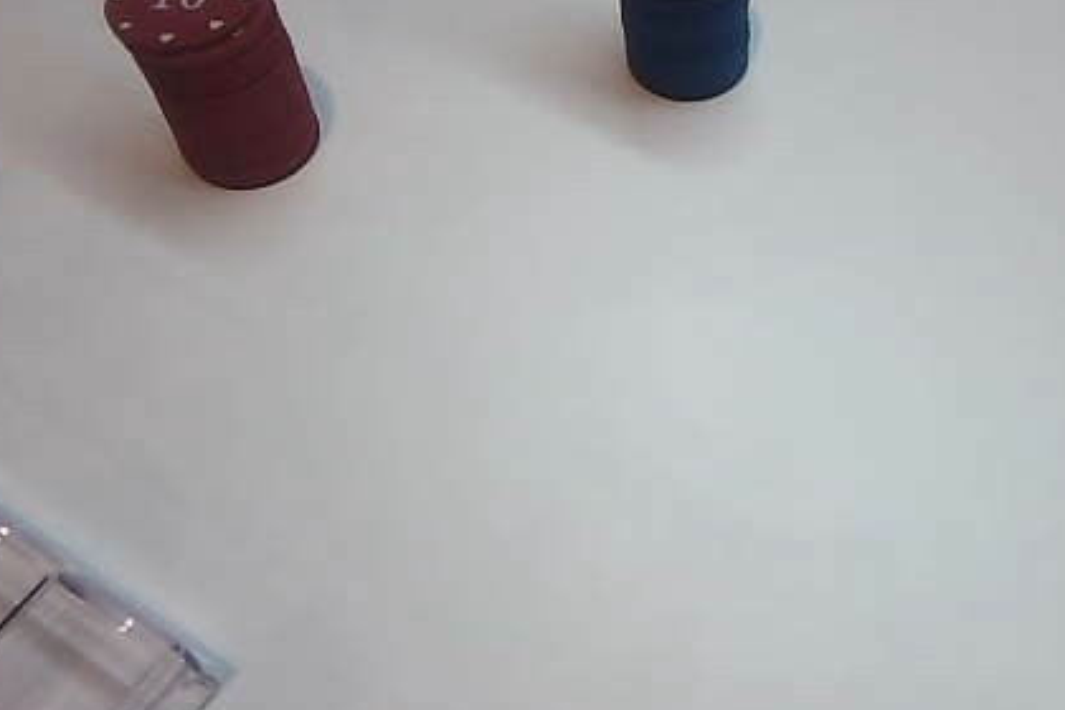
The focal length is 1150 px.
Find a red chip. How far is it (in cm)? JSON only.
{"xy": [193, 13], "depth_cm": 30.0}
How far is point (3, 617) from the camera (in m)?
0.265
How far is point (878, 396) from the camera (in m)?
0.300
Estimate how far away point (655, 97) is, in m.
0.359
